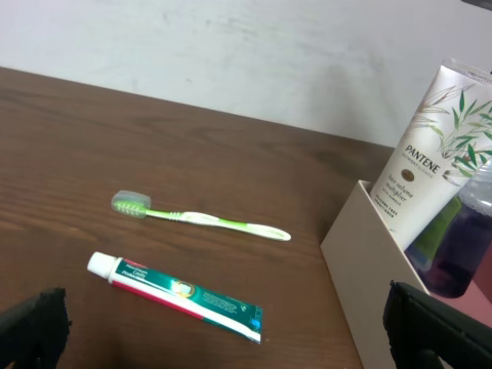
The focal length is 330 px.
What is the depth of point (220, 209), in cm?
37.9
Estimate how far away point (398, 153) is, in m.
0.272
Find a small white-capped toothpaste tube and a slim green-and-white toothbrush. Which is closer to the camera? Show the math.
Small white-capped toothpaste tube: at (218, 309), depth ≈ 25.8 cm
Slim green-and-white toothbrush: at (131, 203), depth ≈ 33.3 cm
Compare the depths: 25.8 < 33.3
Closer: small white-capped toothpaste tube
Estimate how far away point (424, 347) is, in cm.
7.7
